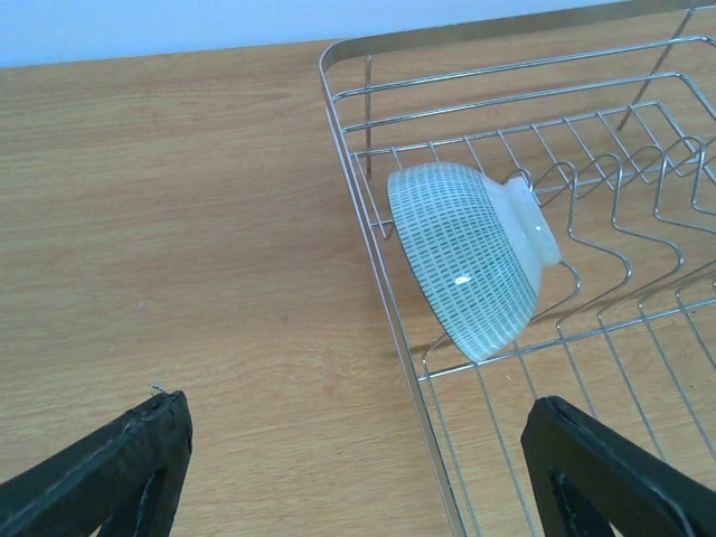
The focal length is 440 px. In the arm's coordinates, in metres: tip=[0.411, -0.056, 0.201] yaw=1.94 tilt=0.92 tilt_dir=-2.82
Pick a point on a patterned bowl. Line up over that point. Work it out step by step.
Patterned bowl: at (478, 243)
Going straight down, the gripper lands at: (338, 462)
Offset right in the image ≈ 0.055 m
Offset up in the image ≈ 0.083 m
Image right, in the arm's axes = (cos(yaw), sin(yaw)) = (cos(1.94), sin(1.94)) = (-0.361, 0.933)
Image up, in the arm's axes = (-sin(yaw), cos(yaw)) = (-0.933, -0.361)
Move = offset right × image right + offset up × image up = 0.055 × (-0.361, 0.933) + 0.083 × (-0.933, -0.361) = (-0.097, 0.021) m
Target = tip + move = (0.411, -0.056) + (-0.097, 0.021) = (0.314, -0.035) m
Length of the move = √((-0.097)² + 0.021²) = 0.099 m
Lined up before moving (within 0.02 m)? 0.099 ≥ 0.02, so no
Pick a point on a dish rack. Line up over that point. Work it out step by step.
Dish rack: at (605, 123)
Going straight down, the gripper lands at: (338, 462)
Offset right in the image ≈ 0.228 m
Offset up in the image ≈ 0.279 m
Image right, in the arm's axes = (cos(yaw), sin(yaw)) = (cos(1.94), sin(1.94)) = (-0.361, 0.933)
Image up, in the arm's axes = (-sin(yaw), cos(yaw)) = (-0.933, -0.361)
Move = offset right × image right + offset up × image up = 0.228 × (-0.361, 0.933) + 0.279 × (-0.933, -0.361) = (-0.343, 0.112) m
Target = tip + move = (0.411, -0.056) + (-0.343, 0.112) = (0.068, 0.056) m
Length of the move = √((-0.343)² + 0.112²) = 0.361 m
Lined up before moving (within 0.02 m)? 0.361 ≥ 0.02, so no
